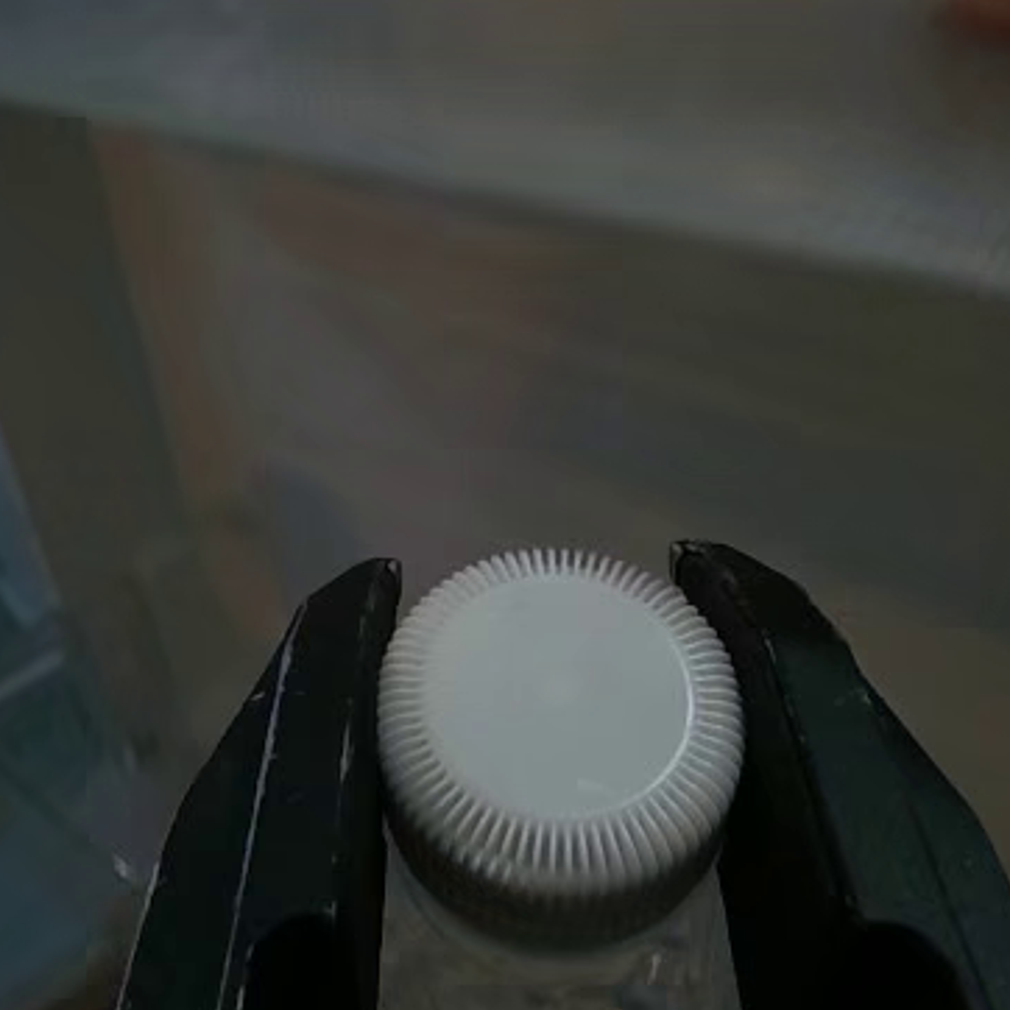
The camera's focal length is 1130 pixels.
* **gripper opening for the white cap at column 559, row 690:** 2.5 cm.
